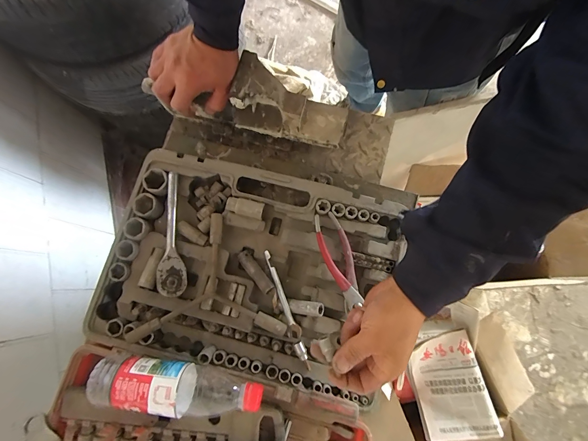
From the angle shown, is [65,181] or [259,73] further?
[65,181]

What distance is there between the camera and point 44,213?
2.836 feet

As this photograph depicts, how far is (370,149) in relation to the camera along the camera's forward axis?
22.00 inches

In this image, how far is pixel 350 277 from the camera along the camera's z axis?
46.3 centimetres

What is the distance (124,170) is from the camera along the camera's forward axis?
3.855 feet

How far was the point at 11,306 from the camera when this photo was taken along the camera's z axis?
2.115ft

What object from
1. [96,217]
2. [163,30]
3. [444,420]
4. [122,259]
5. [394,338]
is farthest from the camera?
[96,217]

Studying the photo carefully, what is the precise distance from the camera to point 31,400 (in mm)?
640

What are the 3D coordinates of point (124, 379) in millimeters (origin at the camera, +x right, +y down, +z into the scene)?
(-221, 207, 384)

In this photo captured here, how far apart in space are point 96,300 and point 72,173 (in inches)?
28.84

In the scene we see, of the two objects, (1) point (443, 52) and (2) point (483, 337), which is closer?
(1) point (443, 52)

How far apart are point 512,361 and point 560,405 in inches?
21.47

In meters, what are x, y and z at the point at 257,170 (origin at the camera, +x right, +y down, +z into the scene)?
(-0.063, -0.086, 0.509)

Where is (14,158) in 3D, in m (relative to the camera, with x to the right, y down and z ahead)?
(-0.743, -0.163, 0.786)

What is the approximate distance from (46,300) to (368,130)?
0.863m

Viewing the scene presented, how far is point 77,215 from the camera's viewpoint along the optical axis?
38.87 inches

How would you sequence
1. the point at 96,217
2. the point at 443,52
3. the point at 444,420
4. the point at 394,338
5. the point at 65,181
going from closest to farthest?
the point at 394,338 < the point at 443,52 < the point at 444,420 < the point at 65,181 < the point at 96,217

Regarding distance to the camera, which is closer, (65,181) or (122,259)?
(122,259)

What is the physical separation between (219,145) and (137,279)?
275 mm

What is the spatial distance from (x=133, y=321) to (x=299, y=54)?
143.7cm

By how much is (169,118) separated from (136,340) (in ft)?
2.720

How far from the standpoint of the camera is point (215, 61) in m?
0.420

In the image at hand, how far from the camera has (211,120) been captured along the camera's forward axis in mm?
565
